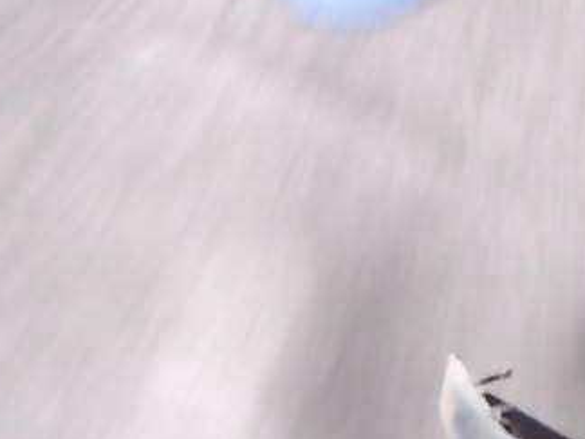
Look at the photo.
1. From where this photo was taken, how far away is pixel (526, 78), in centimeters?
around 24.2 cm
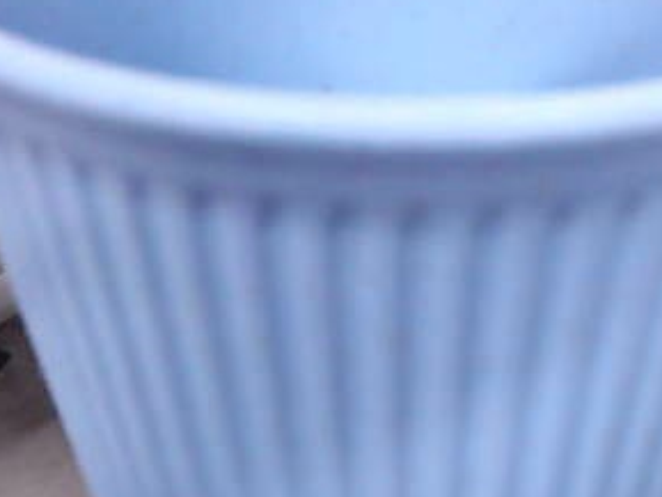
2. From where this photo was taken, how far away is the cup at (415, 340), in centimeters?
around 6.2 cm
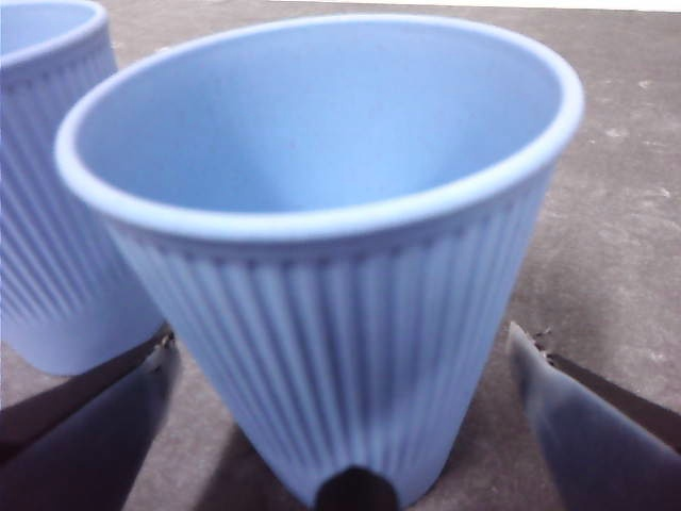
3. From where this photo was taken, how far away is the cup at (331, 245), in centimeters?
around 5.5 cm
